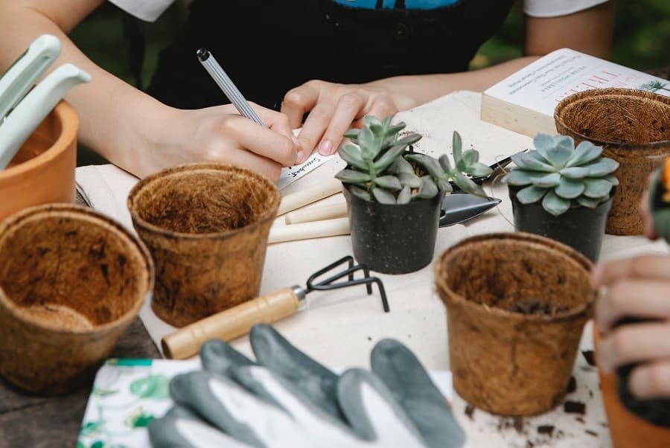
(1) Tell me the distance from the viewpoint to the coir fiber pot @ (513,318).
A) 18.2 inches
B) 26.8 inches
Solution: B
(2) Teleop here, how wide is the coir fiber pot @ (513,318) so I can set the jaws?
A) 11.3 inches
B) 3.4 inches
C) 7.6 inches
D) 5.1 inches
Solution: B
(3) For this image, determine the depth of the black plastic nursery pot @ (564,224).
A) 32.0 inches
B) 91.9 inches
C) 155.6 inches
D) 54.2 inches
Solution: A
(4) Give me the longest visible dimension of the black plastic nursery pot @ (564,224).
A) 3.9 inches
B) 1.7 inches
C) 2.6 inches
D) 6.0 inches
Solution: C
